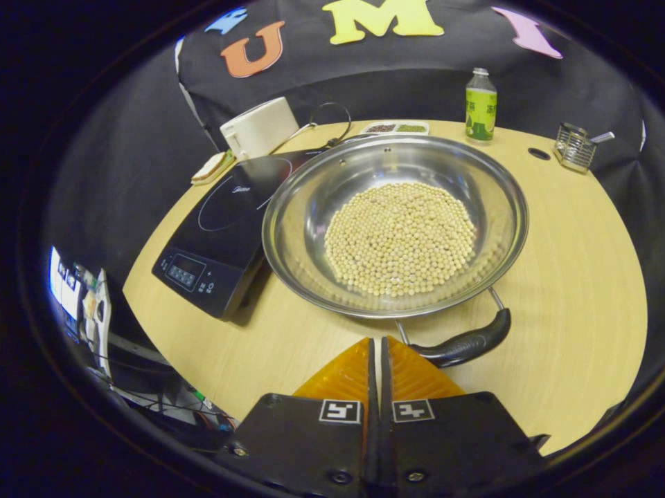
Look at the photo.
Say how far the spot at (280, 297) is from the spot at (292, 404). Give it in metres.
Close to 0.202 m.
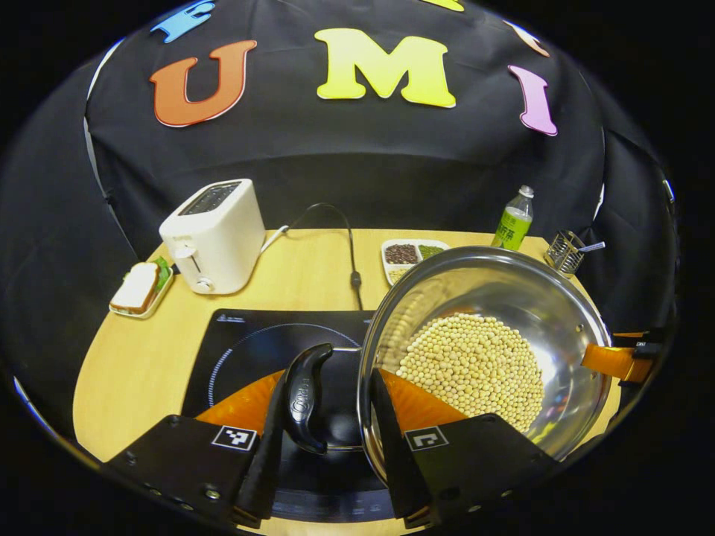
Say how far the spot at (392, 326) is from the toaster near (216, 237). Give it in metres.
Close to 0.281 m.
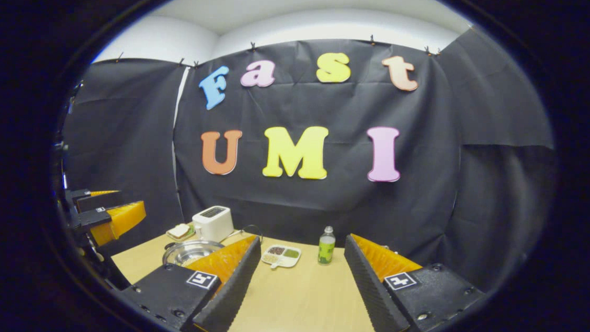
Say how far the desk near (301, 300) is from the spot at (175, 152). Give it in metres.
Close to 1.148 m.
